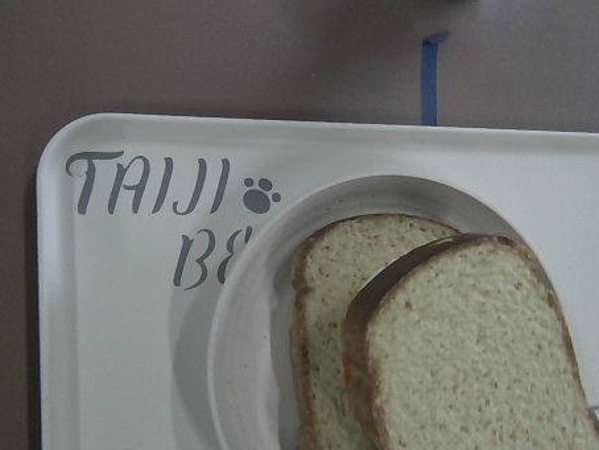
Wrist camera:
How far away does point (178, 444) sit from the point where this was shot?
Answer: 294 mm.
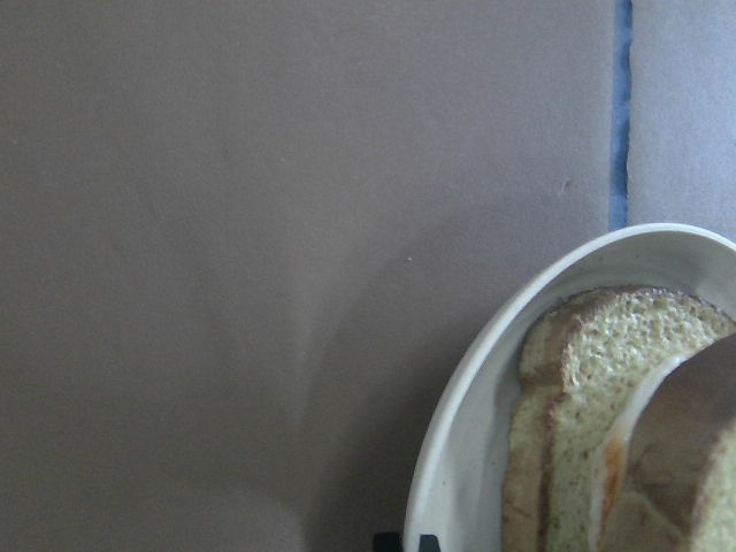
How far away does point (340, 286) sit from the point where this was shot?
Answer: 175 mm.
